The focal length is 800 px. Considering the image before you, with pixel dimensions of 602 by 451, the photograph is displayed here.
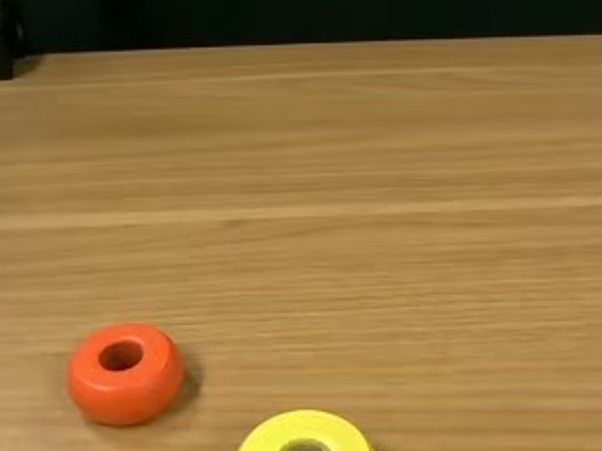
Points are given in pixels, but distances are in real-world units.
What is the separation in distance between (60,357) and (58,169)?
0.536 ft

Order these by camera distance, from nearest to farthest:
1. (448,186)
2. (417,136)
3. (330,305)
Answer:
(330,305) → (448,186) → (417,136)

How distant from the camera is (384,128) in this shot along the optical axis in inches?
19.30

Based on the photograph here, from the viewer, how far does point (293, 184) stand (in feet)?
1.45

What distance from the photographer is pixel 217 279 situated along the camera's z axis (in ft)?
1.22

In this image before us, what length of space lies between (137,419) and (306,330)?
83 millimetres

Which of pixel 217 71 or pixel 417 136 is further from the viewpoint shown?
pixel 217 71

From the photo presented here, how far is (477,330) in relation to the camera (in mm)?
336

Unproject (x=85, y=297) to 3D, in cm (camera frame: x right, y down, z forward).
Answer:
(-9.8, 3.3, 36.5)

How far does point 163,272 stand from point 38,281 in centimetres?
5.9

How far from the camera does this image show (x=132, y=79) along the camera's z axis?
22.24 inches

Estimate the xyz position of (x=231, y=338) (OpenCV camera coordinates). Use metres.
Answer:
(-0.029, 0.048, 0.337)

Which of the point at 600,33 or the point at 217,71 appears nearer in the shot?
the point at 217,71

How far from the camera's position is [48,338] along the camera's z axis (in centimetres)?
34.2

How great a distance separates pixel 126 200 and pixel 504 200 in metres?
0.20

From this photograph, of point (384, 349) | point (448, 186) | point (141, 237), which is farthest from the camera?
point (448, 186)

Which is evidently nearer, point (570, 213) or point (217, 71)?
point (570, 213)

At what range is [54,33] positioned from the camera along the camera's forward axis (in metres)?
0.67

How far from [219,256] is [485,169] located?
160 millimetres

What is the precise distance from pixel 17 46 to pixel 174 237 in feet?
0.93

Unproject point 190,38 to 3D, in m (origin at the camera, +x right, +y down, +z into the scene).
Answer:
(-0.091, -0.155, 0.673)

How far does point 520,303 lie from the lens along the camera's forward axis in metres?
0.35

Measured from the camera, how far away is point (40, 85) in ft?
1.85
